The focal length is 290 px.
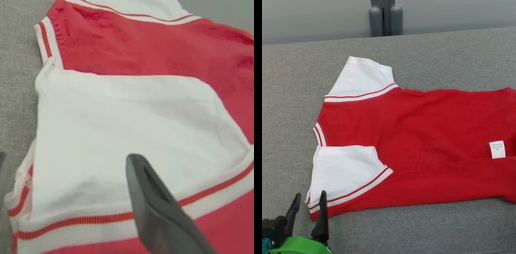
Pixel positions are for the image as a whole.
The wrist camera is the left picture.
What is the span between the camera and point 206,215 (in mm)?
158

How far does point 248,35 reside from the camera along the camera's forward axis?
13.32 inches

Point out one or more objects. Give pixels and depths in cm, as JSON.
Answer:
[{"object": "white sleeve", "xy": [128, 132], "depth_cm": 17.2}]

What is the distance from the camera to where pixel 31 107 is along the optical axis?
0.569 ft

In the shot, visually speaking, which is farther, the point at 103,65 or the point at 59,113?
the point at 103,65

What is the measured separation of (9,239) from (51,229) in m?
0.025

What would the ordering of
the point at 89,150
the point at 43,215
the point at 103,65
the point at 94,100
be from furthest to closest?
1. the point at 103,65
2. the point at 94,100
3. the point at 89,150
4. the point at 43,215

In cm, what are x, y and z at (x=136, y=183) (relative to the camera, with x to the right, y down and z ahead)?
(0.3, 1.8, 9.4)

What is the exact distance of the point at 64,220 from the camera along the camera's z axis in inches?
4.62

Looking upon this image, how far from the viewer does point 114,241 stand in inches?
5.06

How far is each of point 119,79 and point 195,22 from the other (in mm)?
156

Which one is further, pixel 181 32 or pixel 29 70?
pixel 181 32

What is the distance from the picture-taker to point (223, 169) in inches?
6.98

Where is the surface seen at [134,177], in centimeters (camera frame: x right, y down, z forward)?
(0.3, 1.6, 9.6)

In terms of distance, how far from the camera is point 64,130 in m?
0.149

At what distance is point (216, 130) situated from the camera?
7.69 inches

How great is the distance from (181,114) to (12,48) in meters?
0.127
